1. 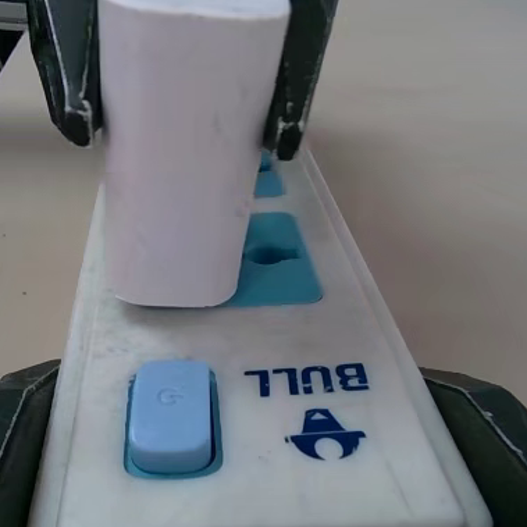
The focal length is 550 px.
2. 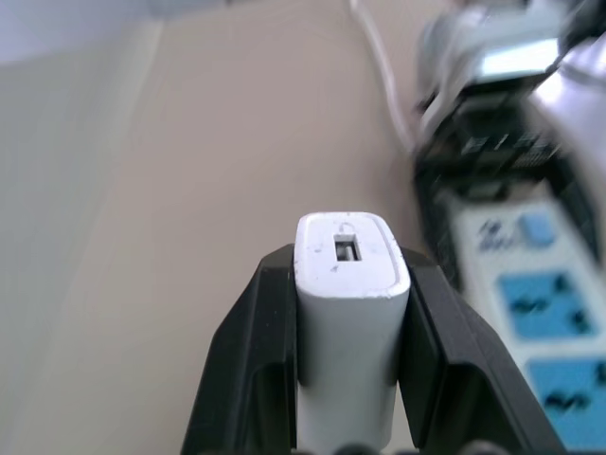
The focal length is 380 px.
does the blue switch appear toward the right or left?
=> Right.
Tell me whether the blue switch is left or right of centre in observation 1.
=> Left.
